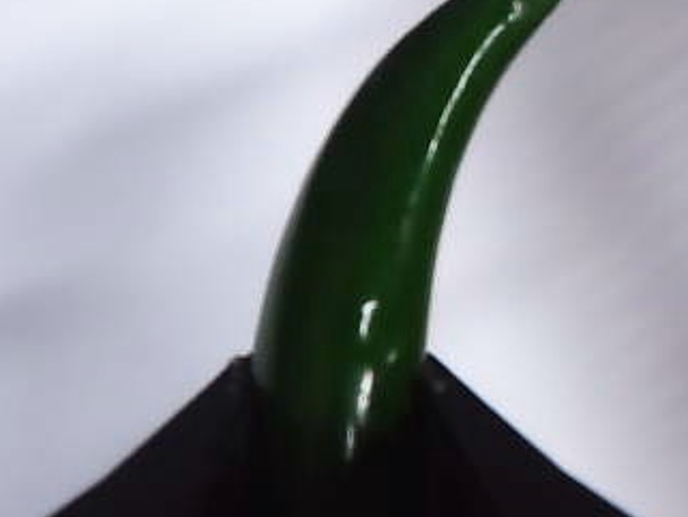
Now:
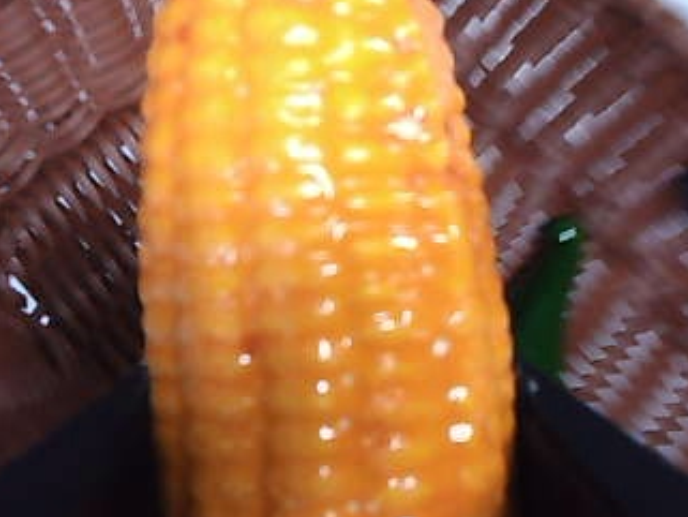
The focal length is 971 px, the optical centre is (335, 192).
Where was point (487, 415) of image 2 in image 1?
moved
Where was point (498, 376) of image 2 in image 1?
moved
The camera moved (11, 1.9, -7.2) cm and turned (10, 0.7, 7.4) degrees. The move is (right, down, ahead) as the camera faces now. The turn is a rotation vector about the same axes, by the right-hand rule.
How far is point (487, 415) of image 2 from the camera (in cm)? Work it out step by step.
In image 1: it moved, so can't triangulate
Estimated depth ~ 11.2 cm
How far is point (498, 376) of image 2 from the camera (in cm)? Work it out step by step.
In image 1: it moved, so can't triangulate
Estimated depth ~ 11.4 cm
